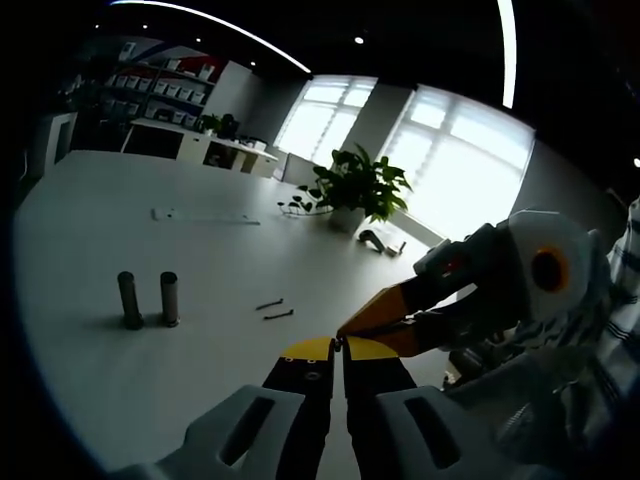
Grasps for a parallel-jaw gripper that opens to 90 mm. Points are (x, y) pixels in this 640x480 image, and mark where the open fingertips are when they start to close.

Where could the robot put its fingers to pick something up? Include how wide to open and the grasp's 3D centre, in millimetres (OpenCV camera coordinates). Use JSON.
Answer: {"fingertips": [[152, 298], [186, 300]], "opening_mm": 43, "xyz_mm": [-178, 59, 171]}

